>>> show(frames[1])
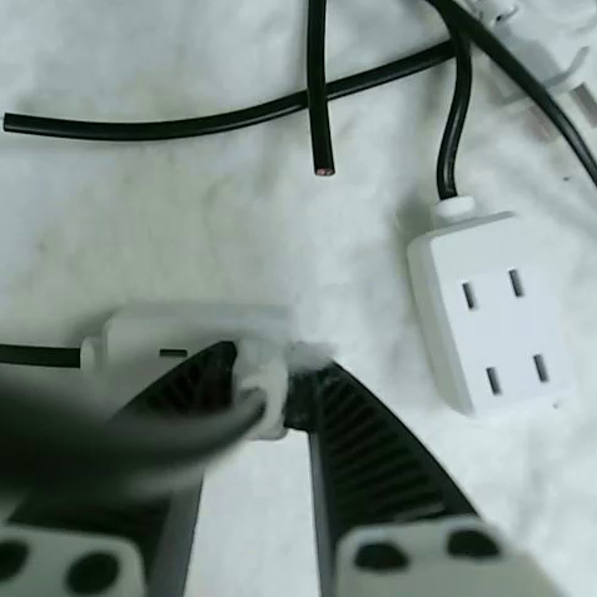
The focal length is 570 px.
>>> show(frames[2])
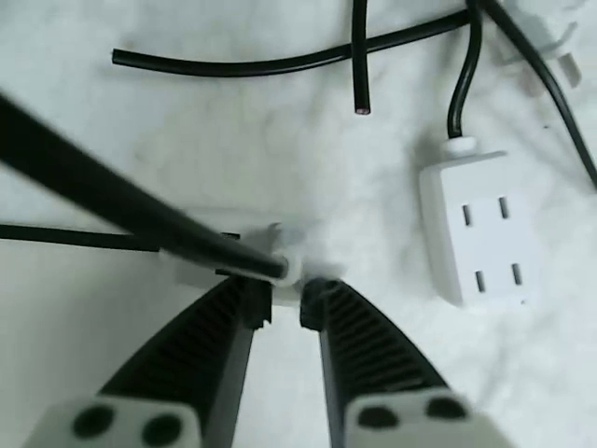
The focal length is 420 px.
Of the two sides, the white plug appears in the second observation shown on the right.
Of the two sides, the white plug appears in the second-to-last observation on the right.
